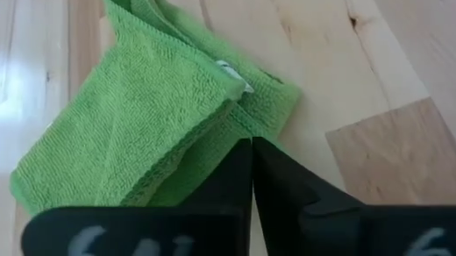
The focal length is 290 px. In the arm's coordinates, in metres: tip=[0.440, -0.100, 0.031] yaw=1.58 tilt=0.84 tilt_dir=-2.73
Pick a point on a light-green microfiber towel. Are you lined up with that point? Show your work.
Light-green microfiber towel: pixel (164, 107)
Where the gripper would land, going straight down: (271, 165)
Error right in the picture ≈ -0.040 m
Error up in the picture ≈ 0.023 m
Picture right, in the arm's axes = (cos(yaw), sin(yaw)) = (cos(1.58), sin(1.58)) = (-0.009, 1.000)
Picture up, in the arm's axes = (-sin(yaw), cos(yaw)) = (-1.000, -0.009)
Move = error right · picture right + error up · picture up = -0.040 · (-0.009, 1.000) + 0.023 · (-1.000, -0.009) = (-0.023, -0.040) m
Goal = tip + move = (0.440, -0.100) + (-0.023, -0.040) = (0.417, -0.140) m
Distance to move = √((-0.023)² + (-0.040)²) = 0.046 m
Lined up (within 0.02 m)? 0.046 ≥ 0.02, so no
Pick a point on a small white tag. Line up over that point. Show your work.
Small white tag: pixel (223, 63)
Where the gripper would land, going straight down: (271, 165)
Error right in the picture ≈ -0.010 m
Error up in the picture ≈ 0.040 m
Picture right, in the arm's axes = (cos(yaw), sin(yaw)) = (cos(1.58), sin(1.58)) = (-0.009, 1.000)
Picture up, in the arm's axes = (-sin(yaw), cos(yaw)) = (-1.000, -0.009)
Move = error right · picture right + error up · picture up = -0.010 · (-0.009, 1.000) + 0.040 · (-1.000, -0.009) = (-0.040, -0.010) m
Goal = tip + move = (0.440, -0.100) + (-0.040, -0.010) = (0.400, -0.110) m
Distance to move = √((-0.040)² + (-0.010)²) = 0.041 m
Lined up before the move (within 0.02 m)? 0.041 ≥ 0.02, so no
